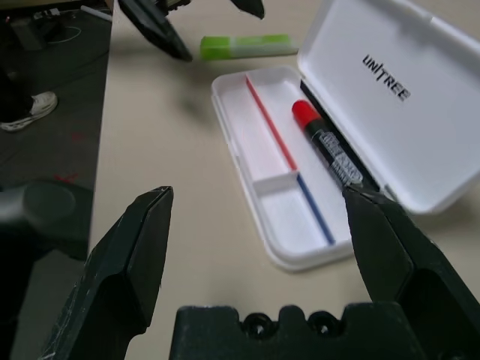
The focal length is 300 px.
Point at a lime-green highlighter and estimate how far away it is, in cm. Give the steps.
Position in the image: (215, 48)
Edges: (200, 48), (296, 46)
Size in the image = √((296 − 200)² + (48 − 46)²) = 96 px
Actual size ≈ 10.9 cm
Depth = focal length × actual size ÷ size in the image = 300 × 10.9 ÷ 96 = 34.1 cm
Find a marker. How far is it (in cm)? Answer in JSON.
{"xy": [324, 140], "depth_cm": 22.4}
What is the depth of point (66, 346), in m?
0.06
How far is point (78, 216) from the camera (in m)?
0.38
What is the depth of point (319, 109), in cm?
25.4
